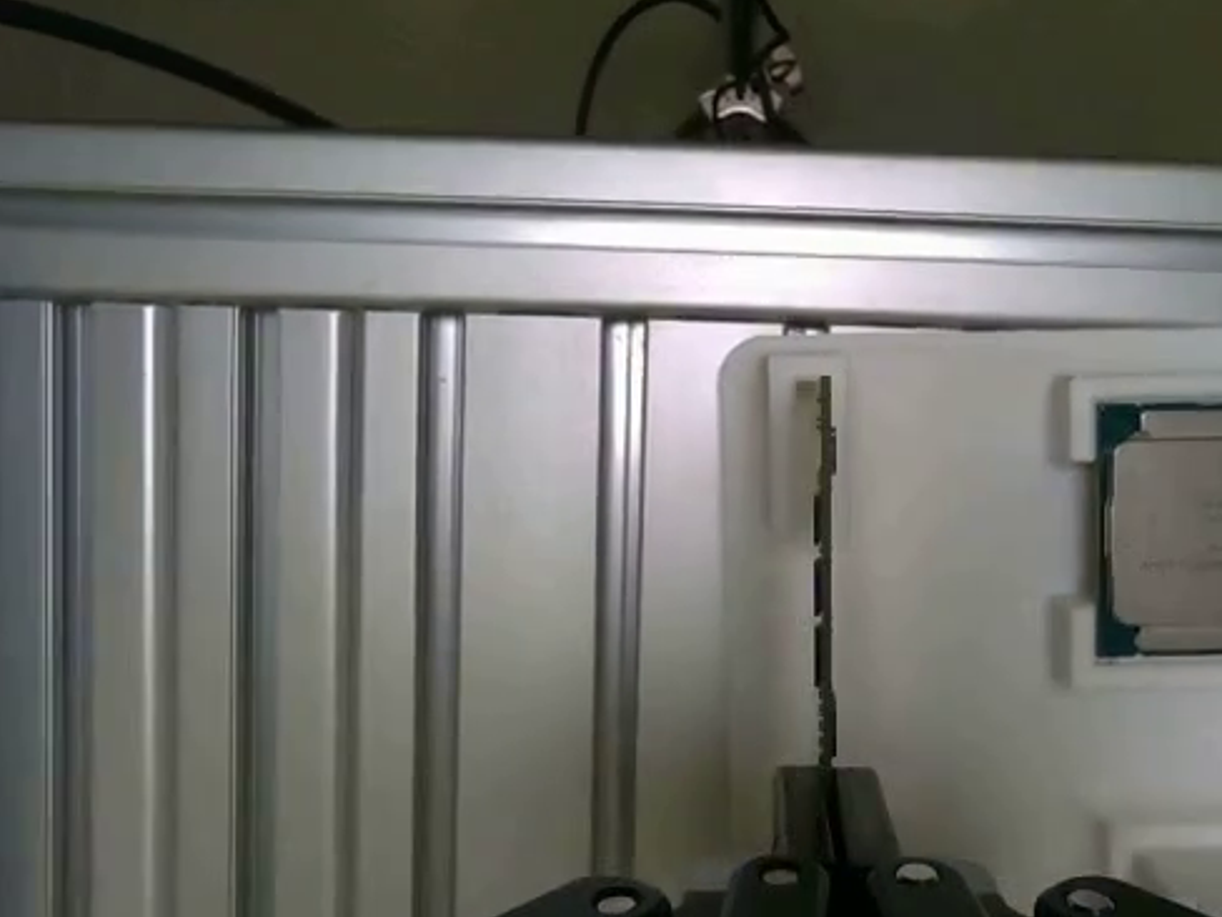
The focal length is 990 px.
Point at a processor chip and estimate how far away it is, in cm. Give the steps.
Position in the image: (1210, 497)
Edges: (1206, 404), (1206, 652)
Size in the image = 652 - 404 = 248 px
Actual size ≈ 5.1 cm
Distance from the camera = focal length × actual size / size in the image = 990 × 5.1 / 248 = 20.4 cm
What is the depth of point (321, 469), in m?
0.21
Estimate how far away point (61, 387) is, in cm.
21.3
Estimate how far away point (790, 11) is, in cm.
107.4
